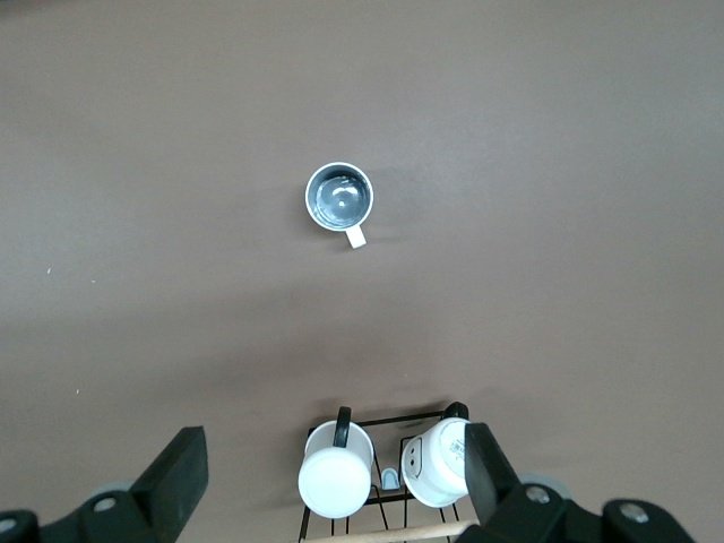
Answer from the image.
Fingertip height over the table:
47 cm
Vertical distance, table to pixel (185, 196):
0 cm
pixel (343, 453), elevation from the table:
14 cm
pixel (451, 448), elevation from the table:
14 cm
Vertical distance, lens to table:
63 cm
